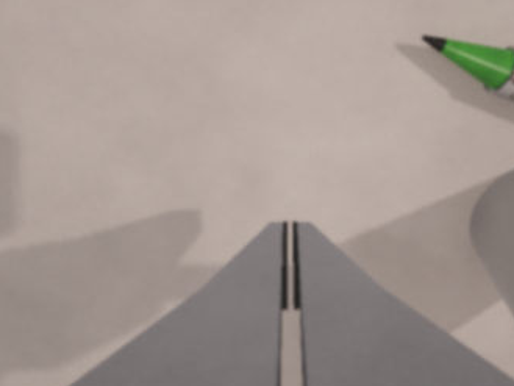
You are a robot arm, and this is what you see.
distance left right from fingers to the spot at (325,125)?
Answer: Right 13mm.
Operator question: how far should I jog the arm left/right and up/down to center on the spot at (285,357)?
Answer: Left 2mm, then down 92mm.
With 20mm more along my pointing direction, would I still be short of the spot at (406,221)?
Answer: Yes.
